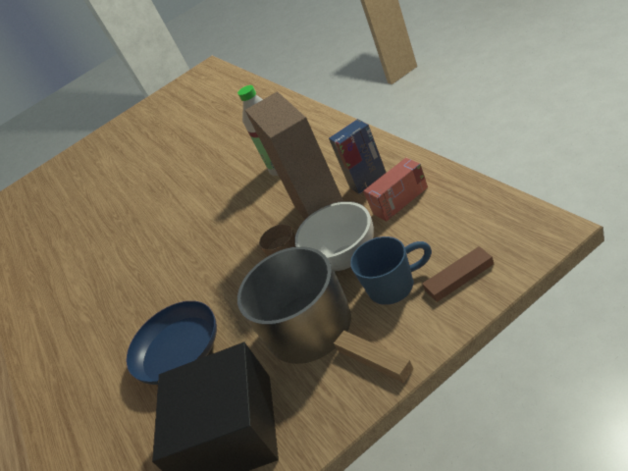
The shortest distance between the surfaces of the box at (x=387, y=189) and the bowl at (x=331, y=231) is 2.9 cm.
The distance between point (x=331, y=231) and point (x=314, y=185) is 7.7 cm.
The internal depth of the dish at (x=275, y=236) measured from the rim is 2.3 cm.
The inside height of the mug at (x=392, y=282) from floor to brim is 5.4 cm.
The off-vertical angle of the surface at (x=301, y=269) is 2°.
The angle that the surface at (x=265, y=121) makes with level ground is 0°.
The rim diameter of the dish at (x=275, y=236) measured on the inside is 5.6 cm.
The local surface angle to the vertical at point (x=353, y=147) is 0°.
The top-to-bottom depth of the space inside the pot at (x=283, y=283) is 8.6 cm.
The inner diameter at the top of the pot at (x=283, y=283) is 12.1 cm.
